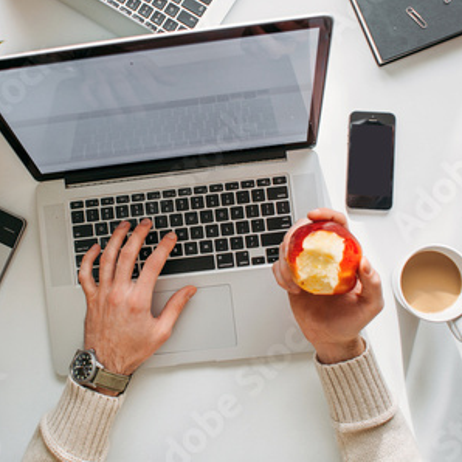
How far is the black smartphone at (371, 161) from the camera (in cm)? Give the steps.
Opposite edges: (372, 112), (368, 211)
True span across the view: about 15.6 cm
Apparent span = sqrt((372 - 368)^2 + (211 - 112)^2) = 99 px
Focal length: about 560 px
Depth = focal length * true span / apparent span = 560 * 15.6 / 99 = 88.2 cm
